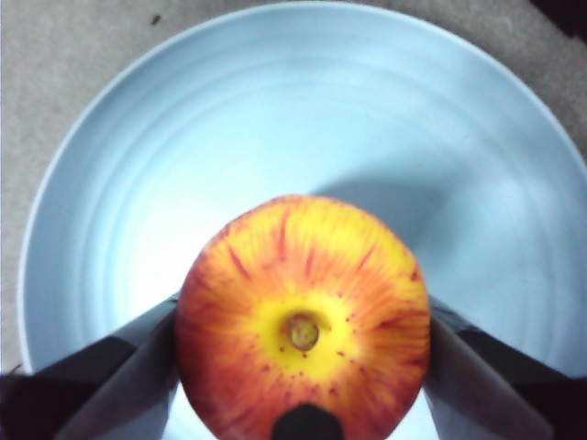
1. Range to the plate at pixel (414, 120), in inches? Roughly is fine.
6 inches
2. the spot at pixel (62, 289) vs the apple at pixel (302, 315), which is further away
the spot at pixel (62, 289)
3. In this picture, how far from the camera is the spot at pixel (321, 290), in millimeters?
94 millimeters
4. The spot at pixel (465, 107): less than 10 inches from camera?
yes
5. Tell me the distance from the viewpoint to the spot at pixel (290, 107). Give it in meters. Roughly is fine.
0.16 meters
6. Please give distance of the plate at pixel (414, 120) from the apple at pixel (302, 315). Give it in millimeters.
96 millimeters
